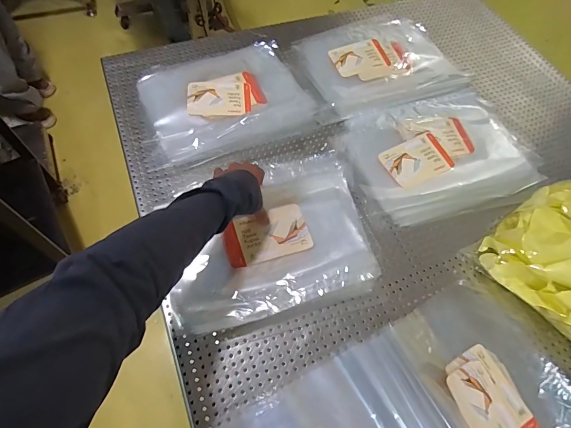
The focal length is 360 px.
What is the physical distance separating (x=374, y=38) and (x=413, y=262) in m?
0.538

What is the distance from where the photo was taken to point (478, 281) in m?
0.633

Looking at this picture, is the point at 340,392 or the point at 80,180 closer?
the point at 340,392

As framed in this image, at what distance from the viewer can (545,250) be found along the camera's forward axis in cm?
57.0

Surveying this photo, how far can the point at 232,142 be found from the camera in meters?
0.687

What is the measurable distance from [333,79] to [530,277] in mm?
534

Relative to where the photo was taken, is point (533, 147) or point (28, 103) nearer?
point (533, 147)

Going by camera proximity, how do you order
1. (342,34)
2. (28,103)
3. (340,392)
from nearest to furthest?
(340,392), (342,34), (28,103)

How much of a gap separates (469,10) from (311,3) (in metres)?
1.795

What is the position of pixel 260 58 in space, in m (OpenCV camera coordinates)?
(-0.059, -0.357, 0.811)

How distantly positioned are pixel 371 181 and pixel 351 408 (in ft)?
1.228

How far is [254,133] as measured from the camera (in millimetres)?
694

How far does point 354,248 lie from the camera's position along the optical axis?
59.5cm

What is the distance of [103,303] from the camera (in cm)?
27.9

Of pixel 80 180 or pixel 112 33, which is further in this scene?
pixel 112 33

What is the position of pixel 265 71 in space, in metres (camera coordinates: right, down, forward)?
(-0.045, -0.316, 0.785)

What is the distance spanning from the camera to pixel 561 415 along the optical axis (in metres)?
0.538

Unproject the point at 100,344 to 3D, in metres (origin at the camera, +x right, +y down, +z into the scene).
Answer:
(-0.137, 0.096, 0.257)

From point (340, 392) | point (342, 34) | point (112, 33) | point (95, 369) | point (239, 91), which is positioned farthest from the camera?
point (112, 33)

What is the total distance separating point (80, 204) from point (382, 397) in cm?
157.1

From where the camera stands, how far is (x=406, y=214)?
0.647m

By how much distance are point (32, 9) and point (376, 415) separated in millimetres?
2379

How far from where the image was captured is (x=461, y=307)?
0.614 meters
